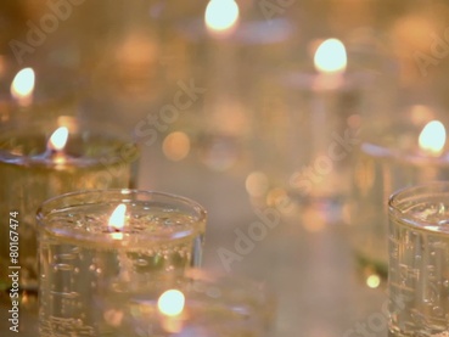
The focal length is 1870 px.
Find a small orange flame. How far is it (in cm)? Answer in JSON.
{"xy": [23, 86], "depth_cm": 74.8}
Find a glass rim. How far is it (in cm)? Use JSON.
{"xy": [121, 198], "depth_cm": 62.6}
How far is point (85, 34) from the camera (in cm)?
99.8
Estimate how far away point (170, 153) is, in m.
0.811
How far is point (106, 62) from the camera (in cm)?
95.2
